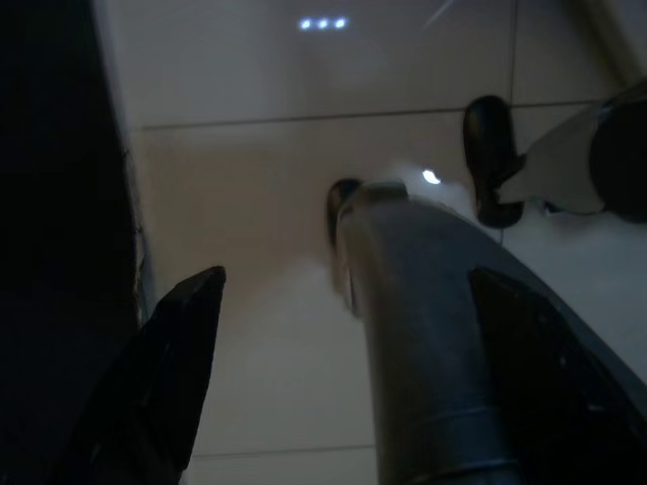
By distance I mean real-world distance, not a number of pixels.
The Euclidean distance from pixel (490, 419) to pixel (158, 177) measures 54.7 cm.
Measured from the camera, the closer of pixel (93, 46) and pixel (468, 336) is pixel (468, 336).
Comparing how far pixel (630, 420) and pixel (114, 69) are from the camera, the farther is pixel (114, 69).
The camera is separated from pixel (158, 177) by 55.2 cm.
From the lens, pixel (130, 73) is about 51.9 cm away.
